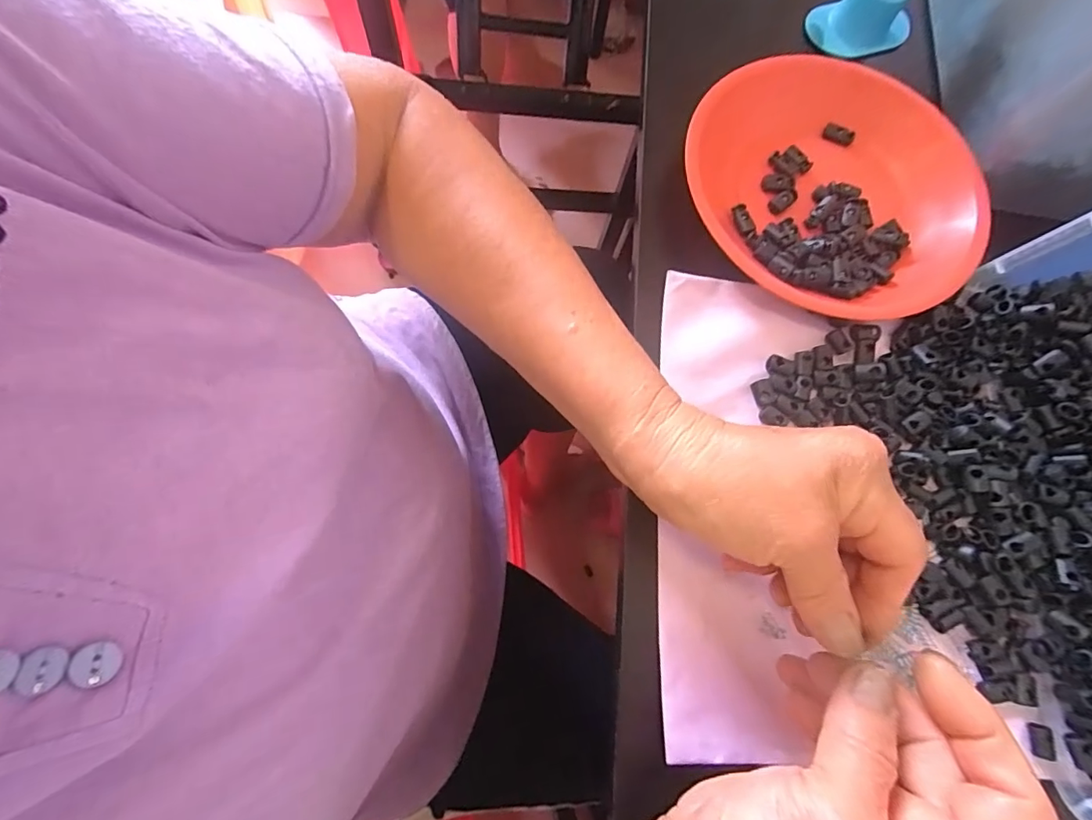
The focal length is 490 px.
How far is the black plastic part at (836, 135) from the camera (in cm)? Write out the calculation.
Opposite edges: (822, 129), (853, 141)
Actual size: about 2.4 cm
Apparent size = sqrt((853 - 822)^2 + (141 - 129)^2) = 33 px
Distance = focal length * actual size / apparent size = 490 * 2.4 / 33 = 35.6 cm
